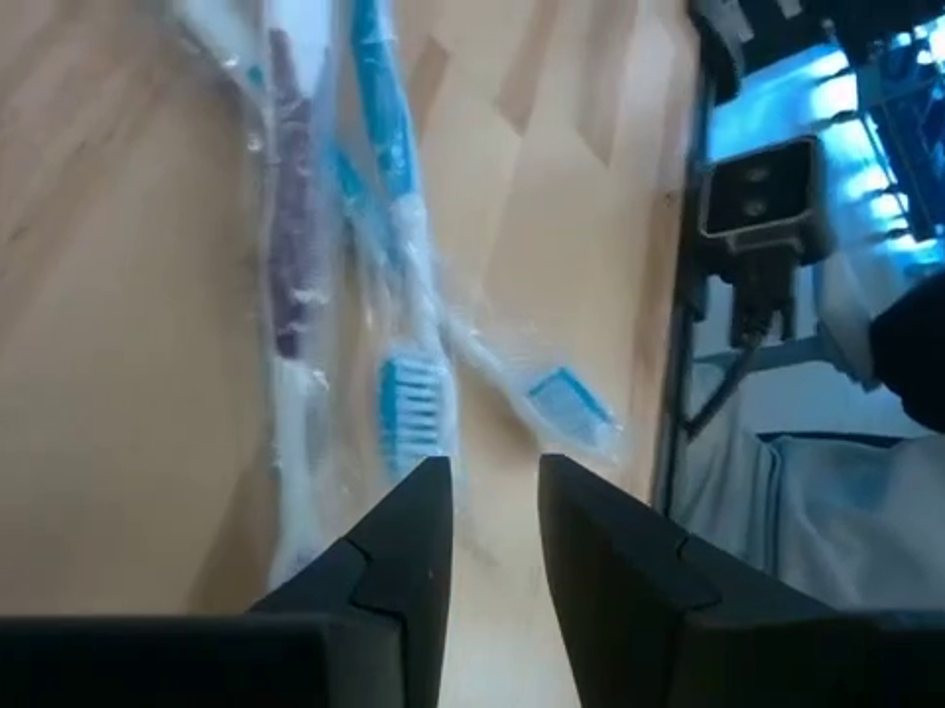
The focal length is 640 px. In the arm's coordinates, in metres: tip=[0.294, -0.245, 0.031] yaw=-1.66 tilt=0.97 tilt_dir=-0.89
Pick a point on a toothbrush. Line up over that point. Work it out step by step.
Toothbrush: at (292, 372)
Where the gripper would land: (359, 483)
Offset right in the picture ≈ -0.023 m
Offset up in the picture ≈ 0.019 m
Picture right, in the arm's axes = (cos(yaw), sin(yaw)) = (cos(-1.66), sin(-1.66)) = (-0.089, -0.996)
Picture up, in the arm's axes = (-sin(yaw), cos(yaw)) = (0.996, -0.089)
Move = offset right · picture right + offset up · picture up = -0.023 · (-0.089, -0.996) + 0.019 · (0.996, -0.089) = (0.021, 0.021) m
New position = tip + move = (0.294, -0.245) + (0.021, 0.021) = (0.315, -0.224) m
Length of the move = √(0.021² + 0.021²) = 0.030 m
Already lined up (within 0.02 m)? 0.030 ≥ 0.02, so no
